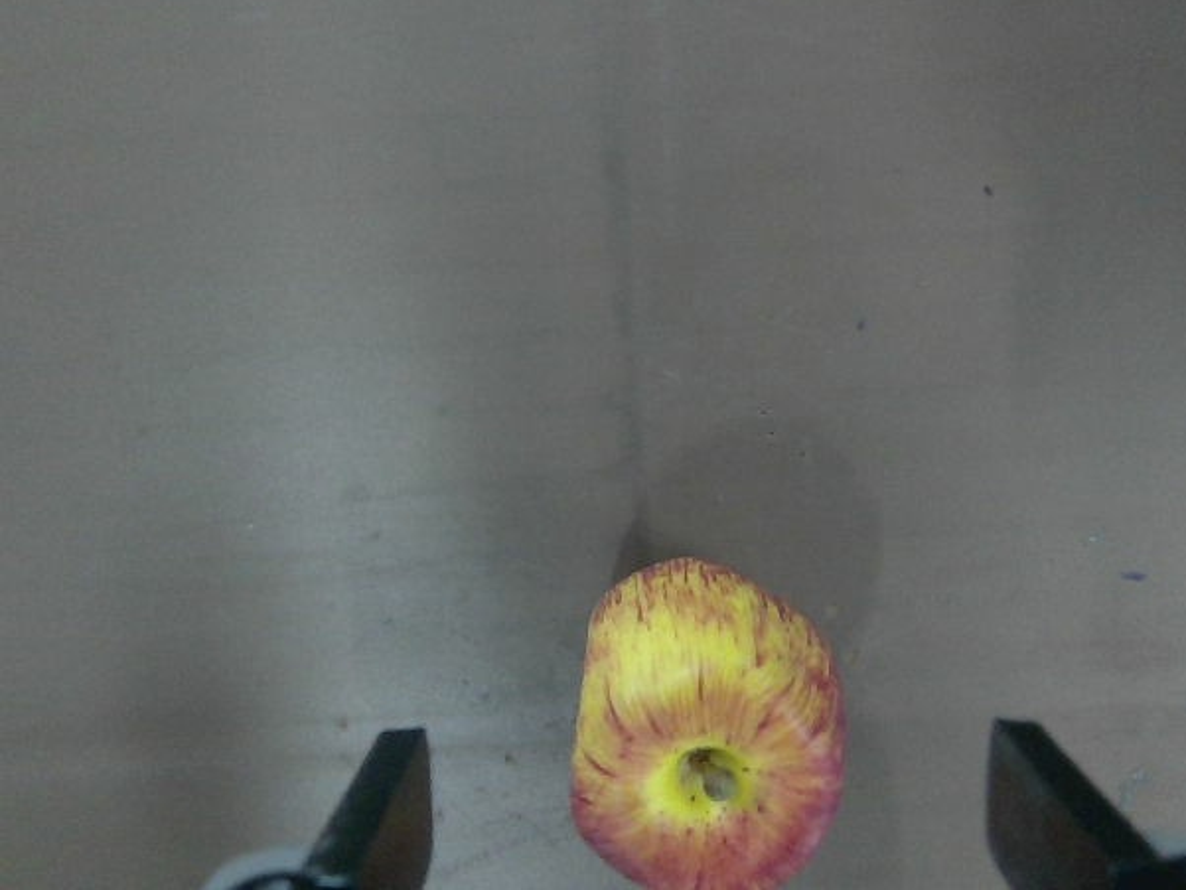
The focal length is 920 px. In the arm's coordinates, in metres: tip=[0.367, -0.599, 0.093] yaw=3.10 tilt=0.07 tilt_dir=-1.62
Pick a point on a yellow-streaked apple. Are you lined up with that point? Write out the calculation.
Yellow-streaked apple: pixel (713, 721)
Going straight down, the gripper lands at: (695, 698)
Offset right in the image: about 0.003 m
Offset up in the image: about -0.005 m
Image right, in the arm's axes = (cos(yaw), sin(yaw)) = (cos(3.10), sin(3.10)) = (-0.999, 0.042)
Image up, in the arm's axes = (-sin(yaw), cos(yaw)) = (-0.042, -0.999)
Move = offset right * image right + offset up * image up = 0.003 * (-0.999, 0.042) + (-0.005) * (-0.042, -0.999) = (-0.003, 0.005) m
Target = tip + move = (0.367, -0.599) + (-0.003, 0.005) = (0.364, -0.594) m
Distance to move = sqrt((-0.003)^2 + 0.005^2) = 0.006 m
Lined up (within 0.02 m)? 0.006 < 0.02, so yes
